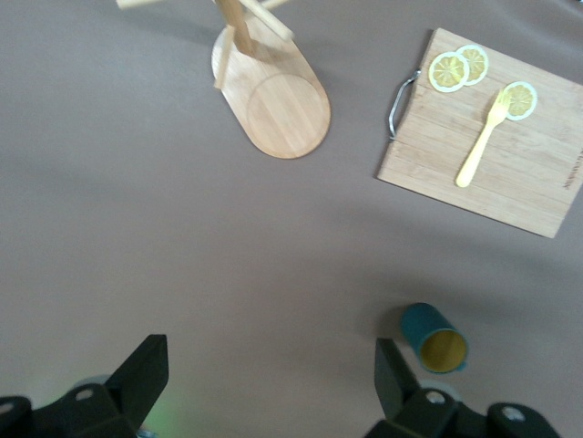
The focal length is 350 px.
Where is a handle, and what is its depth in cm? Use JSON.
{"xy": [466, 173], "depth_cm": 56.9}
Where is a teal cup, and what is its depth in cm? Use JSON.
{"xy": [440, 347], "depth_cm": 60.3}
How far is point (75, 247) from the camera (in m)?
0.593
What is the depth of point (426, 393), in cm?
10.7
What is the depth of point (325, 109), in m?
0.551
